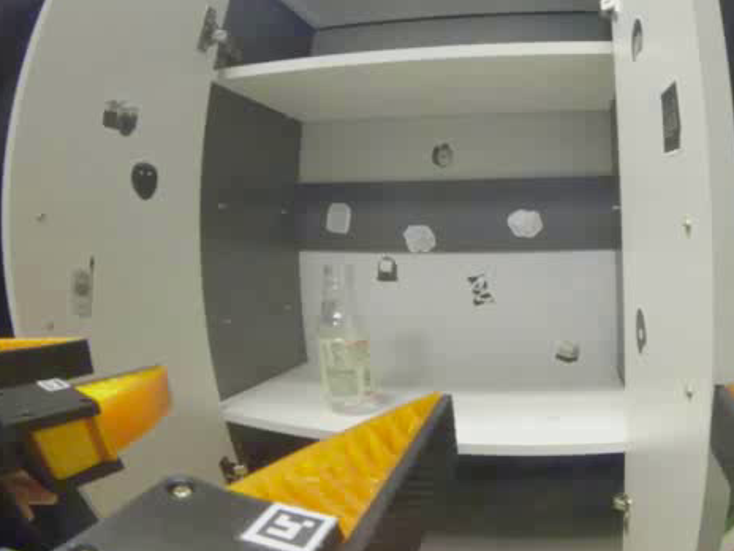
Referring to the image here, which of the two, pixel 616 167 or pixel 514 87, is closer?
pixel 514 87

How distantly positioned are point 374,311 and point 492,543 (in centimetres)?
42.5

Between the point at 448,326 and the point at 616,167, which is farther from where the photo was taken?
the point at 448,326

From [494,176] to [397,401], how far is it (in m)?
0.370

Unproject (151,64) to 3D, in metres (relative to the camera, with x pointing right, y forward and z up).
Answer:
(-0.233, 0.429, 0.206)

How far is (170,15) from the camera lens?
43.4cm

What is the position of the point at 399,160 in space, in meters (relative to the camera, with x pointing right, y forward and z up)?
(0.043, 0.715, 0.185)

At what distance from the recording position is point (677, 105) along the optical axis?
200 mm

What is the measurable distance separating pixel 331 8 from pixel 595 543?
957 mm

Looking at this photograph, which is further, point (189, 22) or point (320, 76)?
point (320, 76)

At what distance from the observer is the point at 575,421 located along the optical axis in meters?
0.523

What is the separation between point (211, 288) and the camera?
0.597 metres

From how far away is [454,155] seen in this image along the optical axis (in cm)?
68.7

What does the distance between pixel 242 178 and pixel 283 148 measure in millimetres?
115

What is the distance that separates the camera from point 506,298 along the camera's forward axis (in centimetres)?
68.7

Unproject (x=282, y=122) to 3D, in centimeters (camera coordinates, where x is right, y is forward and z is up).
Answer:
(-13.6, 71.2, 24.0)

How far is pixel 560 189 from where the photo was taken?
64.1 centimetres

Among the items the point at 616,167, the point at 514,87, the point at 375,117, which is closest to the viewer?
the point at 514,87

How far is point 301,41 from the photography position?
717 millimetres

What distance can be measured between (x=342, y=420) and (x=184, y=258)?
26.4 cm

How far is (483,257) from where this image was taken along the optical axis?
691 millimetres

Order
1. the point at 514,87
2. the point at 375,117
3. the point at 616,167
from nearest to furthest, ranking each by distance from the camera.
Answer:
the point at 514,87 < the point at 616,167 < the point at 375,117

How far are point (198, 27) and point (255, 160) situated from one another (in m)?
0.220
